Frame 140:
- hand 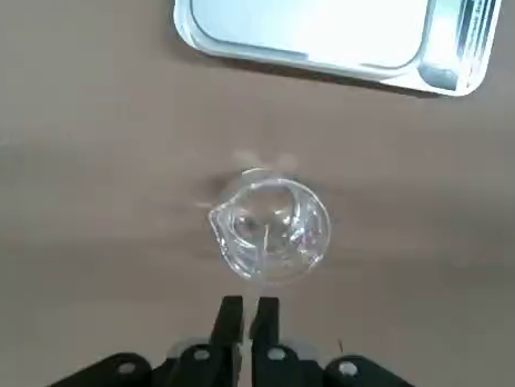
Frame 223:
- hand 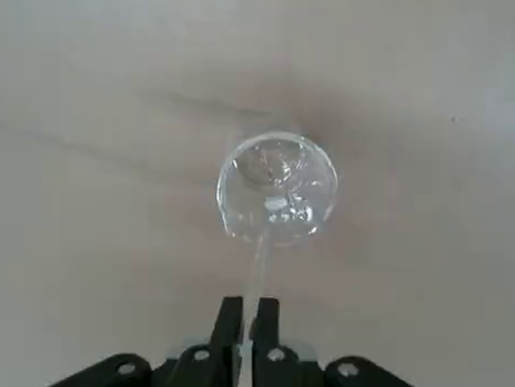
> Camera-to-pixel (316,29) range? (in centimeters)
33.9
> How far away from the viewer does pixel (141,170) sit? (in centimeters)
37.1
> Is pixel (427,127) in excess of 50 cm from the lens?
Nope
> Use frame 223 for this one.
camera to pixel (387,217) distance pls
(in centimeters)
39.7
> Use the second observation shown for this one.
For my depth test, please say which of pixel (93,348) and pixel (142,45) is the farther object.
pixel (93,348)
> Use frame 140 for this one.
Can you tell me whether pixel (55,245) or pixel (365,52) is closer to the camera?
pixel (365,52)
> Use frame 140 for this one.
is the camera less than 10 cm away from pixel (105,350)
Nope
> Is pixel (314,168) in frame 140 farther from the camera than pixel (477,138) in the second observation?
Nope
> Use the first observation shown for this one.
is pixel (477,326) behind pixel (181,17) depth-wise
Yep
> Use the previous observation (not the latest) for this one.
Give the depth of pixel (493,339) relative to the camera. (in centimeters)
33.7
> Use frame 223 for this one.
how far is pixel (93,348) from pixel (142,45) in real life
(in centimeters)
28.9
